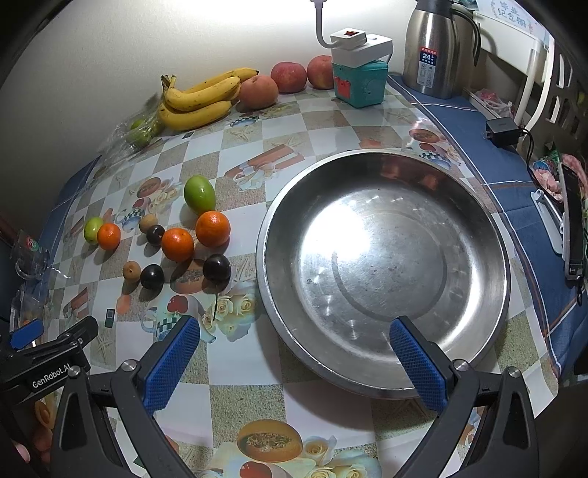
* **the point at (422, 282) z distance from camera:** 18.0 cm
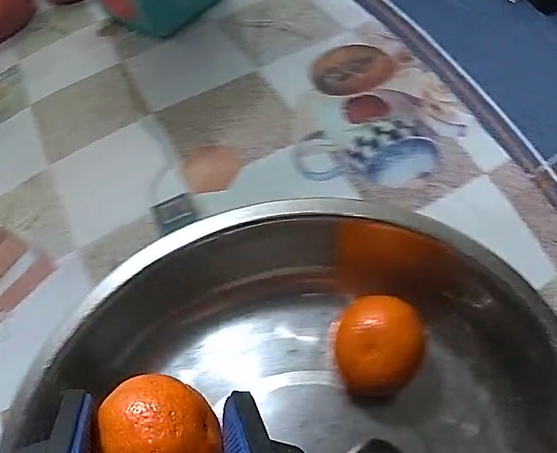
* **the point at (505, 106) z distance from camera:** 25.7 cm
